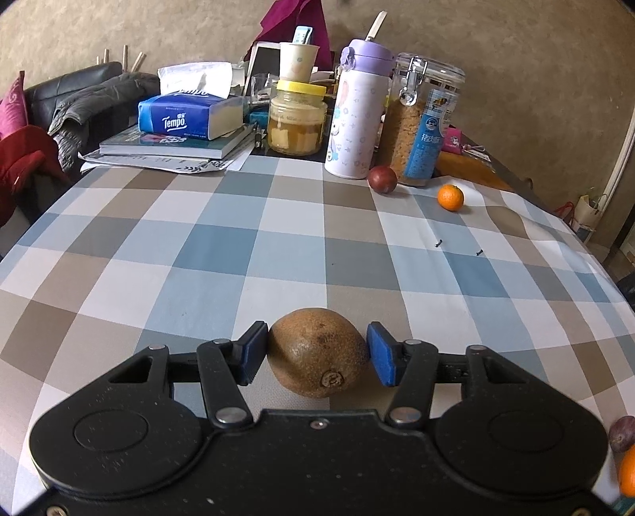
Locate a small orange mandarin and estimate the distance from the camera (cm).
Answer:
[451, 197], 36.0 cm

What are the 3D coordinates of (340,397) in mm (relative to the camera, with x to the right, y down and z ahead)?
(12, 82, 161)

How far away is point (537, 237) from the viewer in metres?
0.368

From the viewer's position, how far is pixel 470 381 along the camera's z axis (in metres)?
0.073

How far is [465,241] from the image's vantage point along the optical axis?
31.9 centimetres

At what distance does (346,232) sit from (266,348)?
0.580 ft

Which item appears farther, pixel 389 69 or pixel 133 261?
pixel 389 69

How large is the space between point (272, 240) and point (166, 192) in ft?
0.505

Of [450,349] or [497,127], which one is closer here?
[450,349]

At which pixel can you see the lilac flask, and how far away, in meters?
(359, 106), 0.332 meters

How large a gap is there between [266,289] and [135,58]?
1.698m

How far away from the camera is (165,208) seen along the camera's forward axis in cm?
28.1

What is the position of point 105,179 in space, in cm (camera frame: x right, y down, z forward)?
(-29.3, -10.9, 31.6)

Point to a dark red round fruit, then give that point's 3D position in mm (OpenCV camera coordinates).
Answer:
(383,180), at (79, -98, 358)

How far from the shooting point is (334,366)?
0.426 feet

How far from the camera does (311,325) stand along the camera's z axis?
0.449ft

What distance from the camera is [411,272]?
26.0cm

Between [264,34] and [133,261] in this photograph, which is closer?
[133,261]

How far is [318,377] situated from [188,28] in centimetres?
164.5

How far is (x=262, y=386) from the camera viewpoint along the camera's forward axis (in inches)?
6.28
